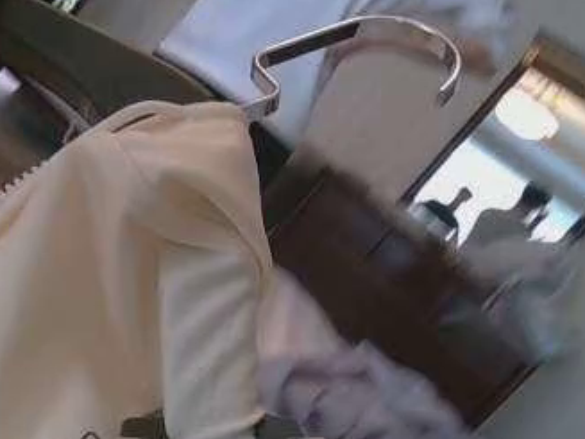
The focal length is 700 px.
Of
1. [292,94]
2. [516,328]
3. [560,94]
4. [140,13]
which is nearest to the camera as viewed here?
[292,94]

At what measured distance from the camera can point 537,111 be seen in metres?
3.305

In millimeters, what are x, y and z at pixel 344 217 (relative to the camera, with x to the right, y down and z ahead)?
(208, -3, 3045)

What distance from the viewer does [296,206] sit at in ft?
10.230

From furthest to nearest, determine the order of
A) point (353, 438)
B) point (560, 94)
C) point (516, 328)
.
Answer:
point (560, 94) > point (516, 328) > point (353, 438)

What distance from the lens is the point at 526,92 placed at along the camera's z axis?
3331 millimetres

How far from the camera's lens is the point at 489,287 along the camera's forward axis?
2.853 meters

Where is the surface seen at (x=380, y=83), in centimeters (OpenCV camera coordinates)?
(40.9, -65.5, 358.5)

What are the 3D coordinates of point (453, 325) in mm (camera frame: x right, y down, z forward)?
(612, 414, 2836)

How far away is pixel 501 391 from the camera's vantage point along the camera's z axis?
2746 millimetres

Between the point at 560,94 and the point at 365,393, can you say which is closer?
the point at 365,393

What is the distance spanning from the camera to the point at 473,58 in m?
1.490

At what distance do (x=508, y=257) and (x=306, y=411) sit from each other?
7.071ft

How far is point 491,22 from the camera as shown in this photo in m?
1.463

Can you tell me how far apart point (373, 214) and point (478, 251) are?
1.440 feet

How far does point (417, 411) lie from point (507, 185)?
242.3 cm

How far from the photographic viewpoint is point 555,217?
10.541ft

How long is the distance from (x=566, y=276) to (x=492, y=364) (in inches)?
16.75

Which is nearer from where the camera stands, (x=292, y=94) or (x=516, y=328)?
(x=292, y=94)

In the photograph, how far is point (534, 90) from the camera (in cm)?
332.5

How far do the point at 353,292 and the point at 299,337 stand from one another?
1698 mm

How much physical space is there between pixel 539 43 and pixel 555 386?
148.8 centimetres
